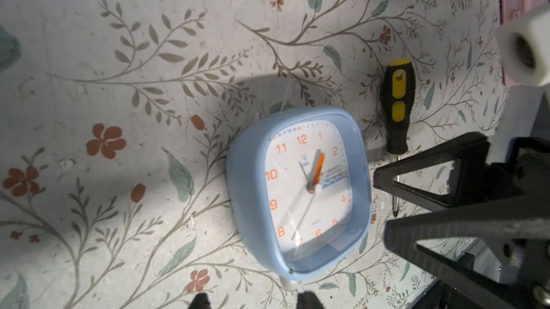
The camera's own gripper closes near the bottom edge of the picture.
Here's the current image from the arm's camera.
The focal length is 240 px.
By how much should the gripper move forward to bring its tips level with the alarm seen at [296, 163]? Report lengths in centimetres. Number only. 7.0
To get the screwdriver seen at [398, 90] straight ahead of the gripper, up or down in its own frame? up
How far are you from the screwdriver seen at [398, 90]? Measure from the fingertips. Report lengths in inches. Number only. 8.1
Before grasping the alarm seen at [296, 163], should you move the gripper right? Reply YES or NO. YES.
